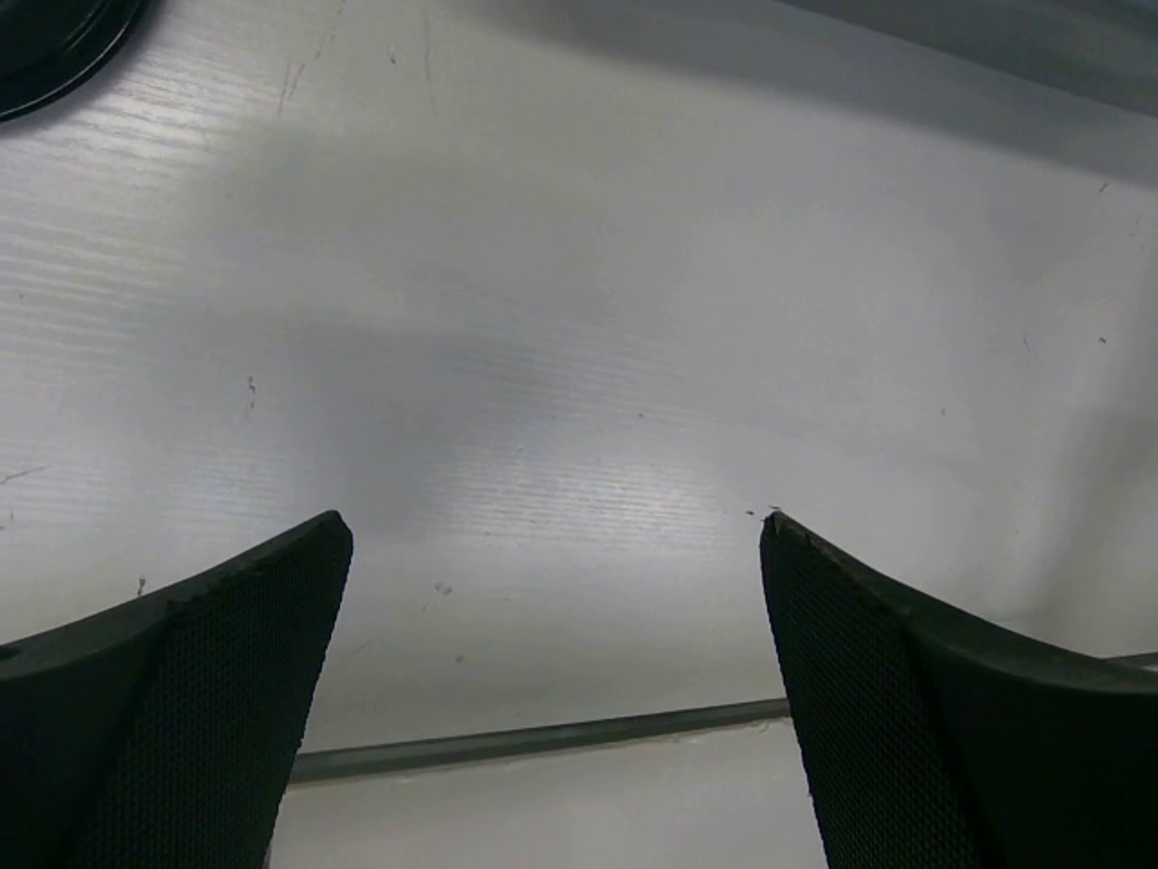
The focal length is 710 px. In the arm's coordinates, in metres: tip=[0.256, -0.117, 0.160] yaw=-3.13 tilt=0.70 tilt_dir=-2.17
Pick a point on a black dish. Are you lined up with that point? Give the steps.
Black dish: pixel (46, 37)
Where the gripper would land if it went straight down: (399, 369)
Gap right in the image ≈ -0.093 m
Gap up in the image ≈ 0.107 m
Image right, in the arm's axes = (cos(yaw), sin(yaw)) = (cos(-3.13), sin(-3.13)) = (-1.000, -0.012)
Image up, in the arm's axes = (-sin(yaw), cos(yaw)) = (0.012, -1.000)
Move = gap right × image right + gap up × image up = -0.093 × (-1.000, -0.012) + 0.107 × (0.012, -1.000) = (0.094, -0.106) m
Goal = tip + move = (0.256, -0.117) + (0.094, -0.106) = (0.350, -0.223) m
Length of the move = √(0.094² + (-0.106)²) = 0.142 m
Lined up (within 0.02 m)? 0.142 ≥ 0.02, so no
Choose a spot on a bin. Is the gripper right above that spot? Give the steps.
Bin: pixel (1041, 33)
Where the gripper would land if it went straight down: (399, 369)
Gap right in the image ≈ 0.294 m
Gap up in the image ≈ 0.137 m
Image right, in the arm's axes = (cos(yaw), sin(yaw)) = (cos(-3.13), sin(-3.13)) = (-1.000, -0.012)
Image up, in the arm's axes = (-sin(yaw), cos(yaw)) = (0.012, -1.000)
Move = gap right × image right + gap up × image up = 0.294 × (-1.000, -0.012) + 0.137 × (0.012, -1.000) = (-0.292, -0.141) m
Goal = tip + move = (0.256, -0.117) + (-0.292, -0.141) = (-0.036, -0.258) m
Length of the move = √((-0.292)² + (-0.141)²) = 0.324 m
Lined up (within 0.02 m)? 0.324 ≥ 0.02, so no
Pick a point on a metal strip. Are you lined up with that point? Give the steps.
Metal strip: pixel (545, 739)
Where the gripper would land if it went straight down: (399, 369)
Gap right in the image ≈ 0.060 m
Gap up in the image ≈ -0.205 m
Image right, in the arm's axes = (cos(yaw), sin(yaw)) = (cos(-3.13), sin(-3.13)) = (-1.000, -0.012)
Image up, in the arm's axes = (-sin(yaw), cos(yaw)) = (0.012, -1.000)
Move = gap right × image right + gap up × image up = 0.060 × (-1.000, -0.012) + (-0.205) × (0.012, -1.000) = (-0.062, 0.204) m
Goal = tip + move = (0.256, -0.117) + (-0.062, 0.204) = (0.194, 0.087) m
Length of the move = √((-0.062)² + 0.204²) = 0.213 m
Lined up (within 0.02 m)? 0.213 ≥ 0.02, so no
